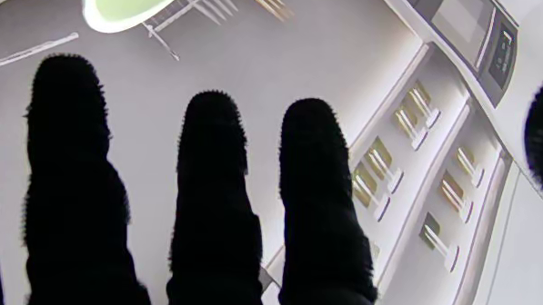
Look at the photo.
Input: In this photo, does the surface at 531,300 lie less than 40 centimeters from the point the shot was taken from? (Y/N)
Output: N.
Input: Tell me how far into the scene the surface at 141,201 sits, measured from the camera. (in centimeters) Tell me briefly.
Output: The distance between the lens and the surface at 141,201 is 47.2 centimeters.
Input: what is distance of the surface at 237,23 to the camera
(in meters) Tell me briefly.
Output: In camera coordinates, the surface at 237,23 has a depth of 0.603 meters.
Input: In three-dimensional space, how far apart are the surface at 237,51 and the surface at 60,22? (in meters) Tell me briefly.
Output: The surface at 237,51 and the surface at 60,22 sit about 0.214 meters from each other.
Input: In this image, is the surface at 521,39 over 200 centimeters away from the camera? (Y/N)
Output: N.
